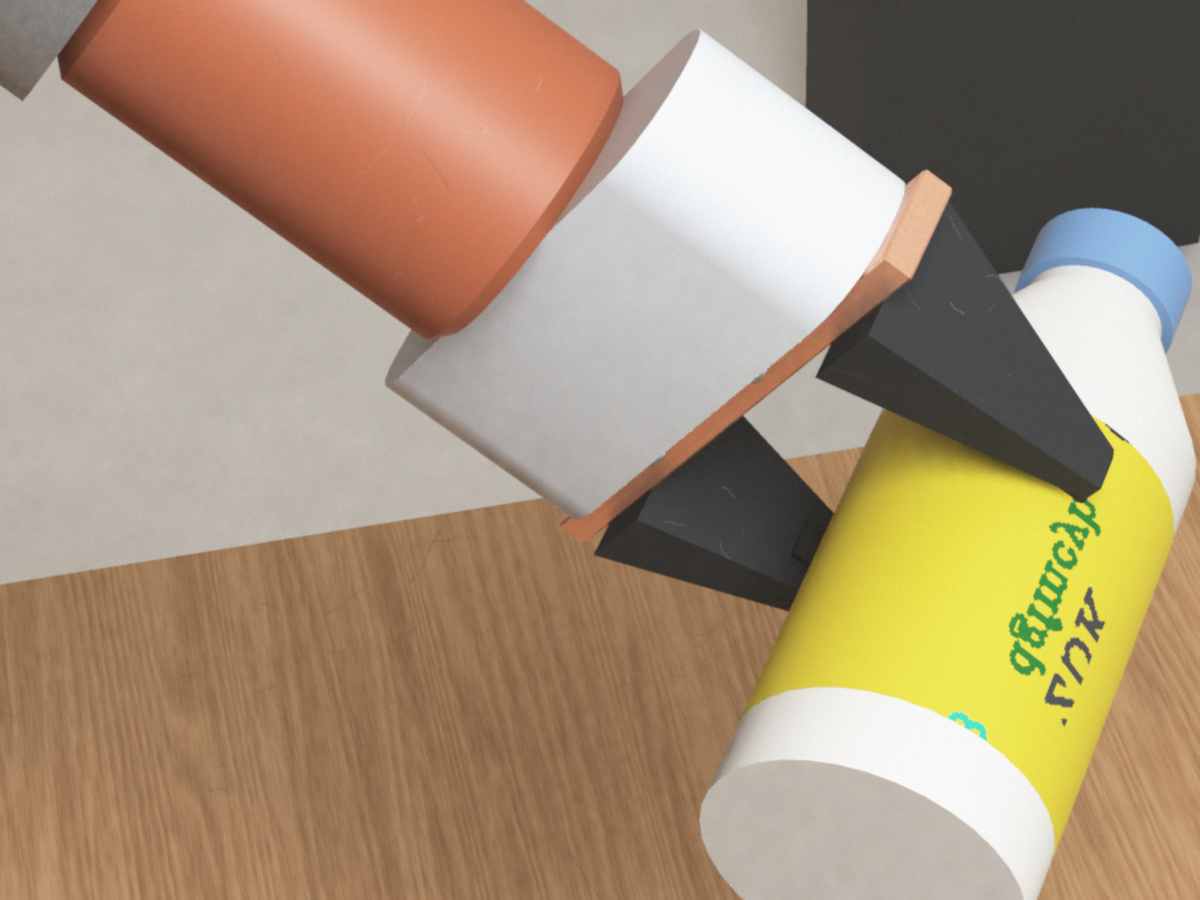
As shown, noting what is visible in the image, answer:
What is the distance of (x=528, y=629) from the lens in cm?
88.1

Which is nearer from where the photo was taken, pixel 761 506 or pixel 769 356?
pixel 769 356

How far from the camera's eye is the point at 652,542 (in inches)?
25.11

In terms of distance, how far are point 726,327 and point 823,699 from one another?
6.2cm

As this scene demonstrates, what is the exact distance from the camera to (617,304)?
23.32 inches

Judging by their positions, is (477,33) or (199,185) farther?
(199,185)

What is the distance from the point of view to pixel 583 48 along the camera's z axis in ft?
1.972

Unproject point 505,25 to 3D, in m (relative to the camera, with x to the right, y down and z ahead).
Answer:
(-0.015, -0.069, 0.588)

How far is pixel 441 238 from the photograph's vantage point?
58.4 centimetres

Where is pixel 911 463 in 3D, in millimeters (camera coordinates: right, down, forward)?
(52, 2, 611)

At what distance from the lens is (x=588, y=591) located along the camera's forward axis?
0.890 meters

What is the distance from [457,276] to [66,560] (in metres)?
1.365

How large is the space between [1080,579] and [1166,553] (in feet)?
0.111

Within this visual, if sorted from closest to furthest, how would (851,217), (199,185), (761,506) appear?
(851,217), (761,506), (199,185)

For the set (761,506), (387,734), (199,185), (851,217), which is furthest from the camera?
(199,185)

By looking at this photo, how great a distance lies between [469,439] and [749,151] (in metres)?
0.092

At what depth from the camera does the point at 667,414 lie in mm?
609

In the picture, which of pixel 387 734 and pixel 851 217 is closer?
pixel 851 217

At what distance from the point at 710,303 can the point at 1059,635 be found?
79 millimetres

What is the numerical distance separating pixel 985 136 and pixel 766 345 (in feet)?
4.712

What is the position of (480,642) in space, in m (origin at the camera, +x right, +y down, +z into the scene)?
(-0.029, 0.046, 0.879)

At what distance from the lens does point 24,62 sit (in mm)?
578

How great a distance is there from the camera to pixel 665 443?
24.19 inches
